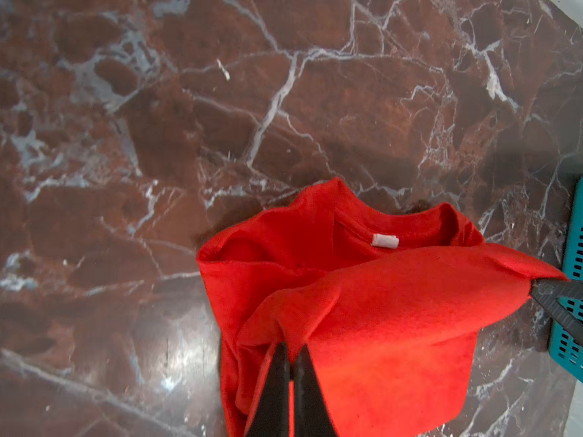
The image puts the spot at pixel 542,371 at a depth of 41.6 cm.
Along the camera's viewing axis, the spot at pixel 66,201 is 13.6 cm out.
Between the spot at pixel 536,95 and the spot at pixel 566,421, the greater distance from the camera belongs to the spot at pixel 566,421.
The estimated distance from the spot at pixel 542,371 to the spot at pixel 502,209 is 32.5 cm.
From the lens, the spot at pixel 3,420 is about 14.0 cm away.
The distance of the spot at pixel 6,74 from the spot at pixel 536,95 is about 47.1 cm.
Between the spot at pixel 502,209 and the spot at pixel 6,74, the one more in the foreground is the spot at pixel 6,74.
